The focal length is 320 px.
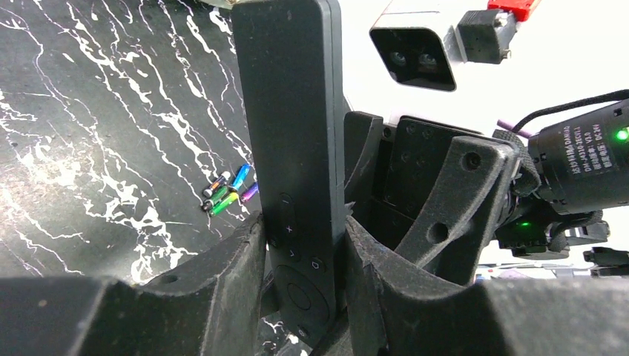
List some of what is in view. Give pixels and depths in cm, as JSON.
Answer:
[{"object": "long flat black strip", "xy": [293, 111], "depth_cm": 10.2}]

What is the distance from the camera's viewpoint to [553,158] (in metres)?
0.179

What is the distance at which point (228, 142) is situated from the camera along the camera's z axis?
0.431 m

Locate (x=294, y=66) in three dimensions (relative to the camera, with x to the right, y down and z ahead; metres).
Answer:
(-0.004, -0.034, 0.095)

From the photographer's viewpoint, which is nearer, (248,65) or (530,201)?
(248,65)

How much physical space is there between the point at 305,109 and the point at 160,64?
0.350 m

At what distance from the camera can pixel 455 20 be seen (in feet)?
0.450

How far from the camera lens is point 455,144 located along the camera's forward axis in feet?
0.446

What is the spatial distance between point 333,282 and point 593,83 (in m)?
0.661

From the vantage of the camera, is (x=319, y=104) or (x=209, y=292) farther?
(x=319, y=104)

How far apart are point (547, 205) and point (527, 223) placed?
19 millimetres

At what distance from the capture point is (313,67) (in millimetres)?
92

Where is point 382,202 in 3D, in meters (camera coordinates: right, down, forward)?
(0.043, 0.013, 0.186)

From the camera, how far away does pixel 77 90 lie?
305mm

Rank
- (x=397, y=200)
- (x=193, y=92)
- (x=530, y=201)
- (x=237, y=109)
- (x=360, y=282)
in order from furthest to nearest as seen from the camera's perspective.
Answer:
(x=237, y=109) > (x=193, y=92) > (x=530, y=201) > (x=397, y=200) > (x=360, y=282)

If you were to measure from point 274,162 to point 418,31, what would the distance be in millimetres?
91

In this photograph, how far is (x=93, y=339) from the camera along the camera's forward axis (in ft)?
0.108

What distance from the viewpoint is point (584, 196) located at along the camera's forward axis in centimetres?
17.6
